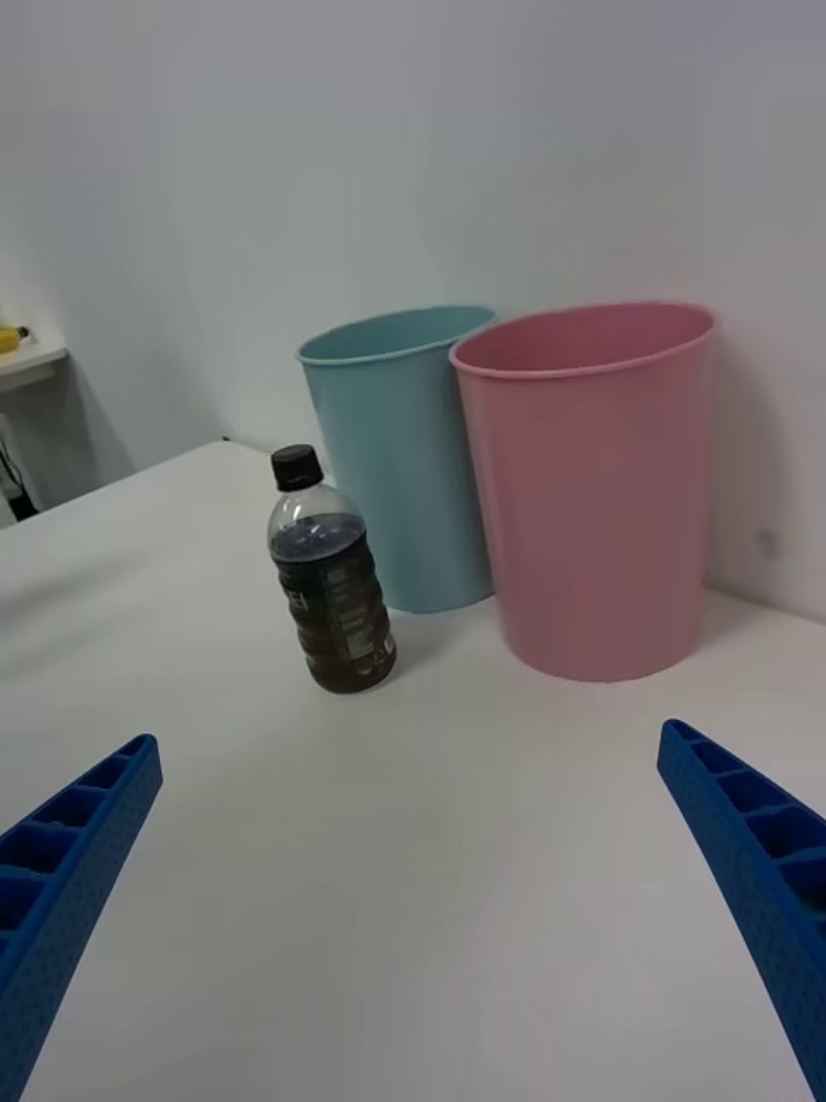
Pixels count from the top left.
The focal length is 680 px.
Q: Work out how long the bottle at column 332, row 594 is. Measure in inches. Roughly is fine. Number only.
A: 7
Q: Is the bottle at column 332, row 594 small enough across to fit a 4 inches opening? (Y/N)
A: Y
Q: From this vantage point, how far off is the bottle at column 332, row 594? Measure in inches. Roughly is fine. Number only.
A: 18
